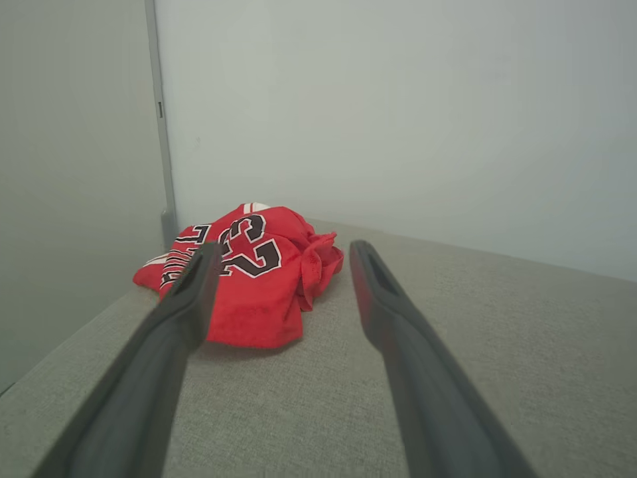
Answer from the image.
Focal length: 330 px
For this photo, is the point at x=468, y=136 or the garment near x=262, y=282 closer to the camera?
garment near x=262, y=282

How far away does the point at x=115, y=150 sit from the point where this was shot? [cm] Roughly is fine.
67

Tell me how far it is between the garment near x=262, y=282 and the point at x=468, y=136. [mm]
495

